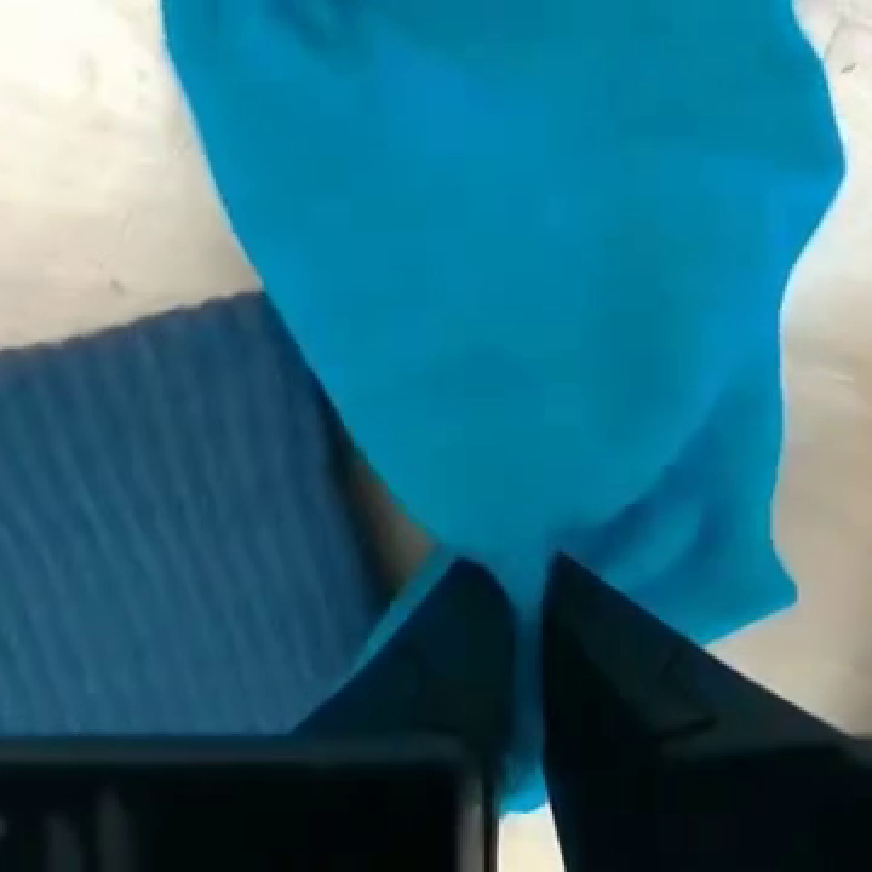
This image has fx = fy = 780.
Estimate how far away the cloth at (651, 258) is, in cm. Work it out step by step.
Real span ≈ 7.5 cm
Endpoints: (340, 409), (842, 167)
Apparent span = √((842 − 340)² + (409 − 167)²) = 557 px
Depth = focal length × real span / apparent span = 780 × 7.5 / 557 = 10.5 cm
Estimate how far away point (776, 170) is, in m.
0.103
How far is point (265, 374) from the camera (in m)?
0.107
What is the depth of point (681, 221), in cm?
10.3
